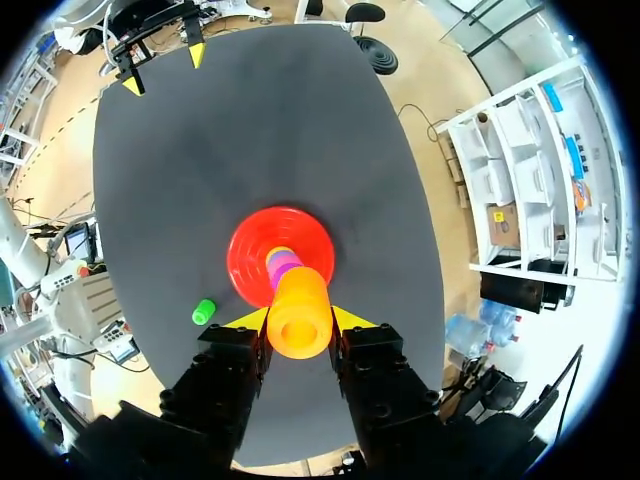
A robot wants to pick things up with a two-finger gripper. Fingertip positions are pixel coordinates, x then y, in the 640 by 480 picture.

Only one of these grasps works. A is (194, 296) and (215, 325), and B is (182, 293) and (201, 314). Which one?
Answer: A

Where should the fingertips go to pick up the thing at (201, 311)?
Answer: [[194, 301], [216, 319]]

